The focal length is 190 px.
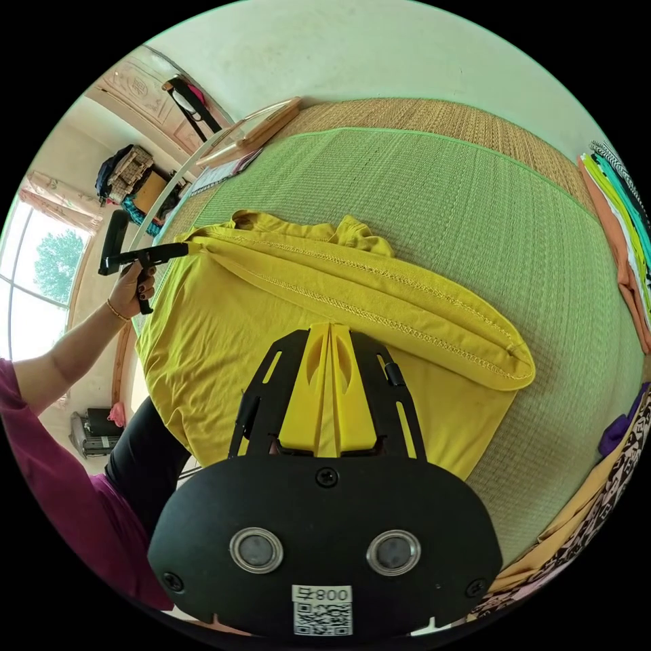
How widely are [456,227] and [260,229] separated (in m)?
0.287

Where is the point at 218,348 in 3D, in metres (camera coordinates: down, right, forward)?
(0.025, -0.159, 0.257)

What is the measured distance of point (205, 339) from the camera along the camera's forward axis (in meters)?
0.271

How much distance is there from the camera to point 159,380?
0.258 metres

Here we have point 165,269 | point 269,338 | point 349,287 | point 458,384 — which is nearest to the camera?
point 458,384

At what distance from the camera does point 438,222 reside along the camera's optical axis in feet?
0.596

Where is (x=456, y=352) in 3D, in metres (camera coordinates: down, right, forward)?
(0.019, 0.117, 0.143)

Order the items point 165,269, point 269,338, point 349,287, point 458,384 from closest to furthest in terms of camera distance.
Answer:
point 458,384 → point 349,287 → point 269,338 → point 165,269

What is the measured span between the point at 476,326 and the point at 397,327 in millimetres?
76

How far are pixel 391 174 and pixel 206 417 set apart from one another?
1.468 ft

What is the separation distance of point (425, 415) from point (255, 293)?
250 millimetres

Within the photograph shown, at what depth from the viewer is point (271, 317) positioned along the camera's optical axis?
0.766 ft

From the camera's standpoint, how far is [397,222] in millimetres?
201

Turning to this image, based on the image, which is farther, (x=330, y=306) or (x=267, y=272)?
(x=267, y=272)

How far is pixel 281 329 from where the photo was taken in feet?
0.735

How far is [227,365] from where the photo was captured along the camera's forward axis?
0.244m

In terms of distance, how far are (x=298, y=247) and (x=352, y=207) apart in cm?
9.7

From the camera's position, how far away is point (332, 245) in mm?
208

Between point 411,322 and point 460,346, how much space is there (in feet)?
0.164

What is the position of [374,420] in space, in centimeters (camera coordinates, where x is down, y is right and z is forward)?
(3.4, 1.9, 6.6)

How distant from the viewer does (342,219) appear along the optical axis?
0.229 metres

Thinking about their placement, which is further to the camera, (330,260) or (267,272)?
(267,272)

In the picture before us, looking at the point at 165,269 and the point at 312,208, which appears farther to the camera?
the point at 165,269
